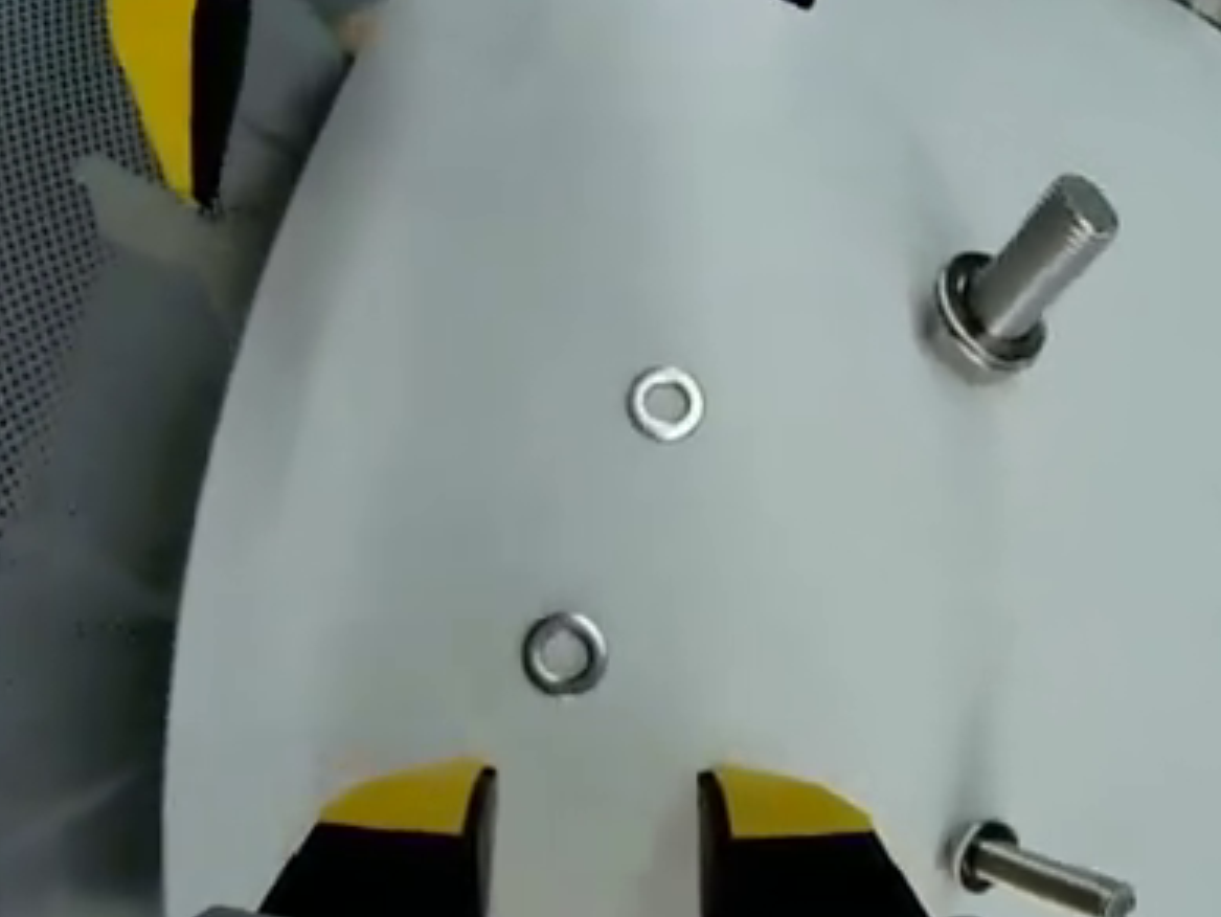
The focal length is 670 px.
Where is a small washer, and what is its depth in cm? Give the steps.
Pixel: (654, 381)
Opposite edges: (640, 430), (693, 376)
Size in the image = sqrt((693 - 640)**2 + (430 - 376)**2) = 76 px
Physical size ~ 2.0 cm
Depth = focal length * physical size / size in the image = 670 * 2.0 / 76 = 17.6 cm
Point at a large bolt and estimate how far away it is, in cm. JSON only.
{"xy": [990, 318], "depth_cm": 14.4}
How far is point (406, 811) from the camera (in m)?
0.088
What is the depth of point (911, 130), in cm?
18.9
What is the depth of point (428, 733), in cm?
14.4
